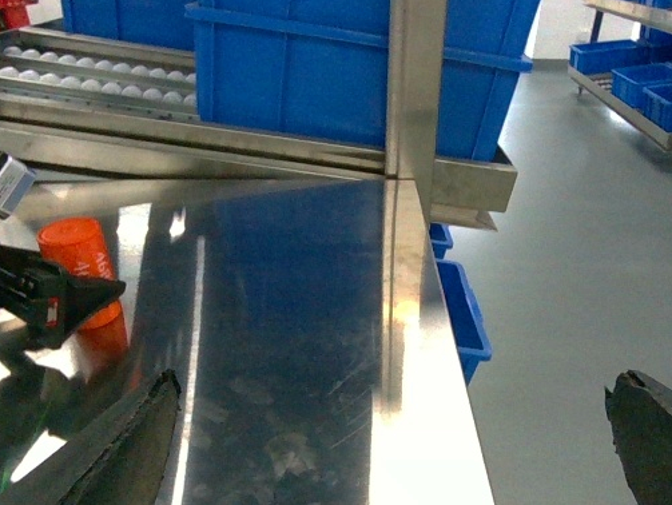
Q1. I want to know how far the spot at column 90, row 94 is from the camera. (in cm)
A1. 92.8 cm or so.

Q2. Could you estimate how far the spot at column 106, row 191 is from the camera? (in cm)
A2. 72.3 cm, roughly.

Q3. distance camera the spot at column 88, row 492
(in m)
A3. That's 0.074 m.

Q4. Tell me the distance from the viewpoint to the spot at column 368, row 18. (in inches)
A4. Roughly 28.5 in.

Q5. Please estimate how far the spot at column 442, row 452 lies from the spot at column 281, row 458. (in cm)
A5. 10.2 cm or so.

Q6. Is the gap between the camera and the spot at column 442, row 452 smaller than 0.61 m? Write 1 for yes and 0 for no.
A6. 1

